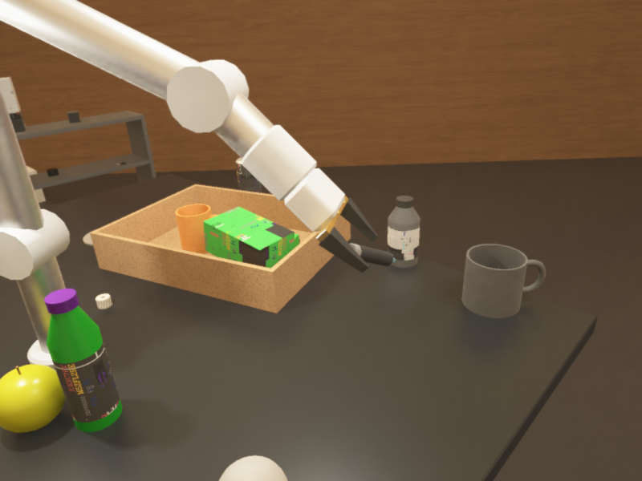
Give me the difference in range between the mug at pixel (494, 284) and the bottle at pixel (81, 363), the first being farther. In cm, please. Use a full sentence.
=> The mug at pixel (494, 284) is farther from the camera than the bottle at pixel (81, 363) by 18.2 centimeters.
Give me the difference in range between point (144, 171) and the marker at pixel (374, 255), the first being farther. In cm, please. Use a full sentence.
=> Point (144, 171) is farther from the camera than the marker at pixel (374, 255) by 164.9 centimeters.
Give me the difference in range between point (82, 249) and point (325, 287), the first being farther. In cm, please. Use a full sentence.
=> Point (82, 249) is farther from the camera than point (325, 287) by 17.9 centimeters.
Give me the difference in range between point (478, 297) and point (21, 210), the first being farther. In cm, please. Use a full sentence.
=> Point (478, 297) is farther from the camera than point (21, 210) by 16.8 centimeters.
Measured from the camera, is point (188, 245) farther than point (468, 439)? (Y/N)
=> Y
